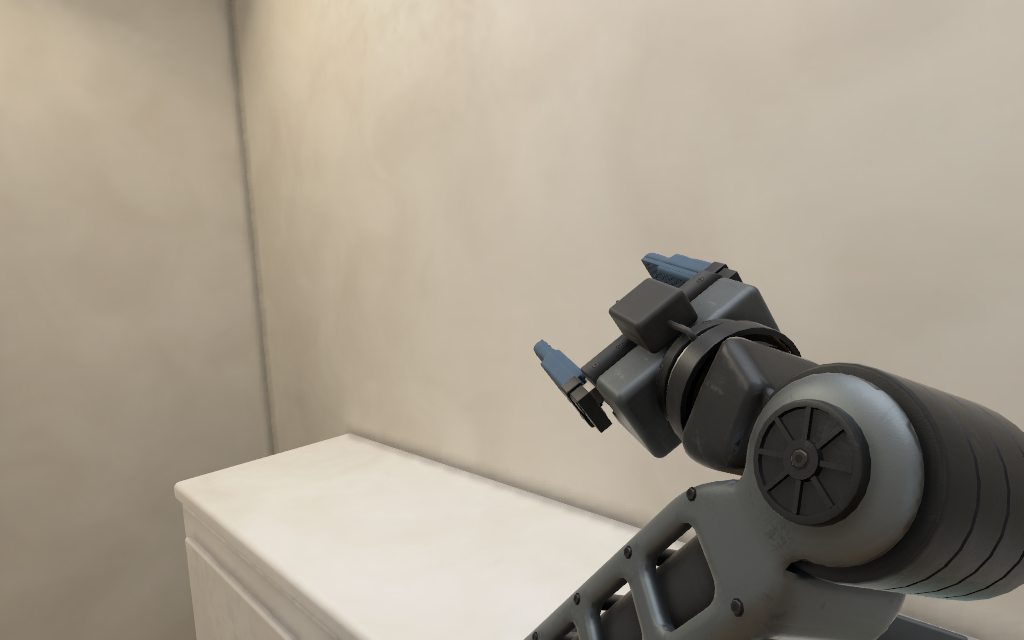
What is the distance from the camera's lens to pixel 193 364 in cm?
207.1

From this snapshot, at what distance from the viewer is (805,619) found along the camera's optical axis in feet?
0.593

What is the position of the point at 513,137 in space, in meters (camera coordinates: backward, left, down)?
(-1.183, -0.003, -0.405)

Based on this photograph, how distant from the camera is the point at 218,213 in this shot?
2123 mm

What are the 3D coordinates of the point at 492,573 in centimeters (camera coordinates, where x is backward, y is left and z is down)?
(-93.2, 3.4, 44.4)

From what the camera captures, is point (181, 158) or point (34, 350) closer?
point (34, 350)

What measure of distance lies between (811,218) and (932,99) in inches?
7.74

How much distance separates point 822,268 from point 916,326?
14.1cm

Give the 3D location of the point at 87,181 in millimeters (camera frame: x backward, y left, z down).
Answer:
(-1822, 1452, -474)

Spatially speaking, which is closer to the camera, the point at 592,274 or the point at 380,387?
the point at 592,274

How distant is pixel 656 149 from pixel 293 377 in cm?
168.1

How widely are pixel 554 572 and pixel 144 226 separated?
191.0 cm

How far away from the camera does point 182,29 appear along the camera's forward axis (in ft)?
6.617

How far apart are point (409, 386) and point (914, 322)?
3.948ft

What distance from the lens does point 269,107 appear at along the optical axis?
1990mm

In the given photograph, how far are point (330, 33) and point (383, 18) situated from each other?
29.0 cm

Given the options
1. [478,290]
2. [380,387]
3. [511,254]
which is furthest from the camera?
[380,387]

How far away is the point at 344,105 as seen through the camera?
5.377 ft

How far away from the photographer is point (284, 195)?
1981 millimetres

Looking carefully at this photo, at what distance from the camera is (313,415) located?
200.7cm

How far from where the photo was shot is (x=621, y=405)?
0.271 m

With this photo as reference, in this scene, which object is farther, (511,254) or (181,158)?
(181,158)

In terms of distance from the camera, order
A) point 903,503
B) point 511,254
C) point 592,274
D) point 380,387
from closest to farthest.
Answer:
point 903,503 → point 592,274 → point 511,254 → point 380,387
